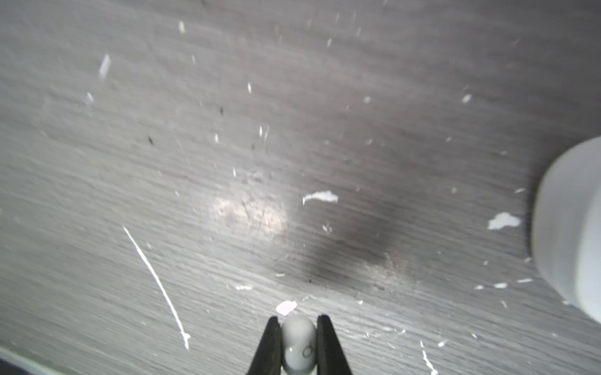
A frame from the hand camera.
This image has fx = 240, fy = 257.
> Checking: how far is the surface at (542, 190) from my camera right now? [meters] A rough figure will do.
About 0.09 meters.
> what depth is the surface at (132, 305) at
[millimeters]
About 142 millimeters.
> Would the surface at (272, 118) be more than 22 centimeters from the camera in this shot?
No.
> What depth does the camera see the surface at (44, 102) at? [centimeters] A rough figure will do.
About 12 centimeters.
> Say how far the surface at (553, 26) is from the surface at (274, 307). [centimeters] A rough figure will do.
About 15 centimeters.
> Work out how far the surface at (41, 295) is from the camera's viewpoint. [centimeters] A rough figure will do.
About 15 centimeters.
